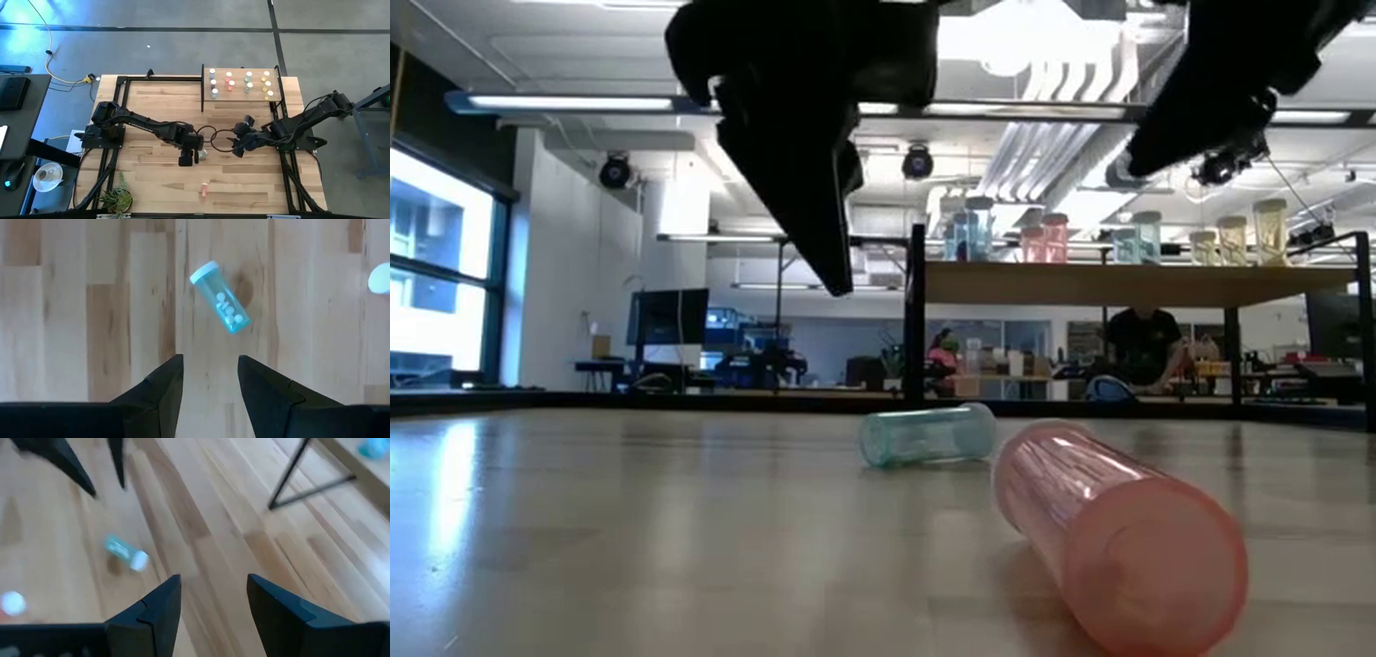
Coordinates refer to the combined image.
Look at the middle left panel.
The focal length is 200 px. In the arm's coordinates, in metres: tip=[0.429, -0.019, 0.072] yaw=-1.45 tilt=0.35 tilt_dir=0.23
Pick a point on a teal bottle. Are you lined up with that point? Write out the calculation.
Teal bottle: pixel (222, 305)
Where the gripper would land: (210, 350)
Gap right in the picture: about 0.010 m
Gap up in the picture: about 0.042 m
Picture right, in the arm's axes = (cos(yaw), sin(yaw)) = (cos(-1.45), sin(-1.45)) = (0.121, -0.993)
Picture up, in the arm's axes = (-sin(yaw), cos(yaw)) = (0.993, 0.121)
Move = gap right * picture right + gap up * picture up = 0.010 * (0.121, -0.993) + 0.042 * (0.993, 0.121) = (0.043, -0.005) m
New position = tip + move = (0.429, -0.019) + (0.043, -0.005) = (0.472, -0.024) m
Distance to move = sqrt(0.043^2 + (-0.005)^2) = 0.043 m
Lined up (within 0.02 m)? 0.043 >= 0.02, so no
